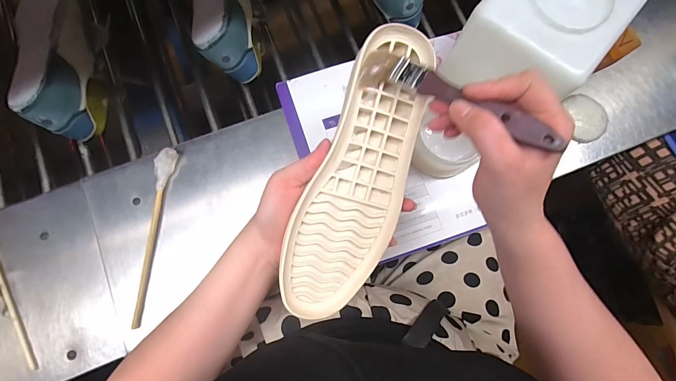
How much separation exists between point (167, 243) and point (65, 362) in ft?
0.570

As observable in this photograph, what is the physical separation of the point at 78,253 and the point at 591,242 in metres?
1.039

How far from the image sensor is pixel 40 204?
1.413 feet

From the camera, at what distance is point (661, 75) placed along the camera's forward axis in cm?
49.6

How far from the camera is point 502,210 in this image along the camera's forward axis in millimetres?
260

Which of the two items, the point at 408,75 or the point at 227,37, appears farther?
the point at 227,37

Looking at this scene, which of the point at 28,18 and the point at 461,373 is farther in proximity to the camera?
the point at 28,18

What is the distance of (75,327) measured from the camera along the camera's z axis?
15.78 inches

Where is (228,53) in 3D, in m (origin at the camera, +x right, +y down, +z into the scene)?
(-0.148, -0.186, 0.444)

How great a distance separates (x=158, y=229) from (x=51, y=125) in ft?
0.643

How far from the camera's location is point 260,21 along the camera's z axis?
1.741 ft

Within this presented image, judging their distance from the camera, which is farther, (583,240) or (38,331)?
(583,240)

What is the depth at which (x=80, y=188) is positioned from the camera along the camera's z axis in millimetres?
435

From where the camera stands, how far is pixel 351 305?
1.224 ft

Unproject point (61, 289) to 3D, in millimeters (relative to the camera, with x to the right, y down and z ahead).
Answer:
(-347, 124, 411)

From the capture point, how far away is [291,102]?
468mm

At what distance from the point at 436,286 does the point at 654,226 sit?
14.02 inches

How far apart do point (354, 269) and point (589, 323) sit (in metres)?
0.202

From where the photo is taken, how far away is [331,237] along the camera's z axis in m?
0.317

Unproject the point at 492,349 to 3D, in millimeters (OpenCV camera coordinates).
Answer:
(220, 225, 466)

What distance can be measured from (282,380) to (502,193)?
0.200 meters

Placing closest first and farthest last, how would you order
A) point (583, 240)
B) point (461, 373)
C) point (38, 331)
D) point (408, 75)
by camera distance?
point (461, 373)
point (408, 75)
point (38, 331)
point (583, 240)

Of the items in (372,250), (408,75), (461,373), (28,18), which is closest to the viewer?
(461,373)
